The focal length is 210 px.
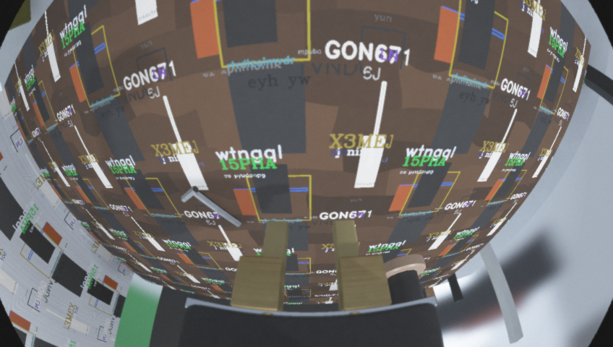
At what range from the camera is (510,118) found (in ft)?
0.403

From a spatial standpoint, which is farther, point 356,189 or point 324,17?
point 356,189

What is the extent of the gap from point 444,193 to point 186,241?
12.94 inches

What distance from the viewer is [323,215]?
201mm

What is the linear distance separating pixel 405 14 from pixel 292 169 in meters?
0.137

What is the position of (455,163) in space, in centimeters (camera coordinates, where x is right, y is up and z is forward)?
(14.1, 1.0, 15.9)

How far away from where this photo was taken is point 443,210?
0.206 metres

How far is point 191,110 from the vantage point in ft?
0.410

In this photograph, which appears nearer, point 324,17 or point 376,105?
point 324,17

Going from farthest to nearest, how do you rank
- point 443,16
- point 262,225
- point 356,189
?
1. point 262,225
2. point 356,189
3. point 443,16

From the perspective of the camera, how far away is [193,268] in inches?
12.37

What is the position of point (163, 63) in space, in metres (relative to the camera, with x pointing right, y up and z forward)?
(-0.095, 0.073, 0.100)

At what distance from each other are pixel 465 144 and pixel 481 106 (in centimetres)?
3.9

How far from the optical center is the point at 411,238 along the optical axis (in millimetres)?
244

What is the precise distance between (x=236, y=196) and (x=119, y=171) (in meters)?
0.143

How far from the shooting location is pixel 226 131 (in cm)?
13.8

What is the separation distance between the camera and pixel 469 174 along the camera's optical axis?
169 millimetres
